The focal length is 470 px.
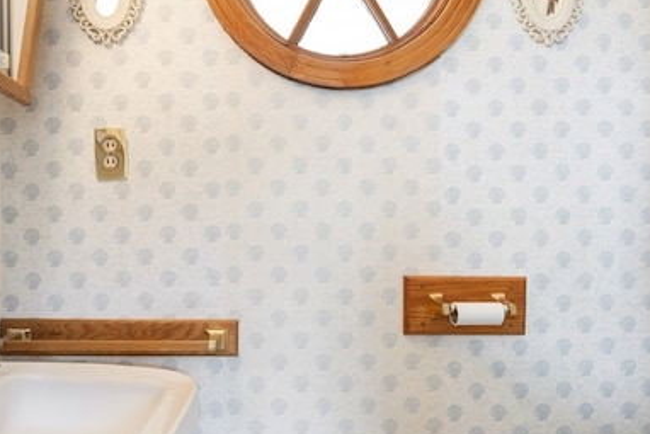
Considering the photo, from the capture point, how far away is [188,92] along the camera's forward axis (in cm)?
116

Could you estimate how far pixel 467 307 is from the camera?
1.13 metres

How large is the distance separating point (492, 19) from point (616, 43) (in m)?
0.32

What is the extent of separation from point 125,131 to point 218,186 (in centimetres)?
27

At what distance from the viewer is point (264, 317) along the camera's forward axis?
3.76 feet

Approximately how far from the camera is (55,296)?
43.5 inches

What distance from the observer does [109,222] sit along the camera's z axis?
1.13 metres

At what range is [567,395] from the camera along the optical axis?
3.98ft

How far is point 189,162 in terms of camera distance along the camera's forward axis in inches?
45.4

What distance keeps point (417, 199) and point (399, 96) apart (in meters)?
0.26

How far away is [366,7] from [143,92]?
63cm

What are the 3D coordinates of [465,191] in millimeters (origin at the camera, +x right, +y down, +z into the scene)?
(345, -59, 1218)

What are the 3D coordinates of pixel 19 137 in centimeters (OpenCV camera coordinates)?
(-76, -20, 112)

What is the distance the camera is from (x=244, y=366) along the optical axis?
114 centimetres

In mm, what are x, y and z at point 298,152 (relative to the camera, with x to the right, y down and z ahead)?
(-71, -158, 1181)

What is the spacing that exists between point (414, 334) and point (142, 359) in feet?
2.25

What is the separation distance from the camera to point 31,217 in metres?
1.11

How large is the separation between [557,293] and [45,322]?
1.29 metres
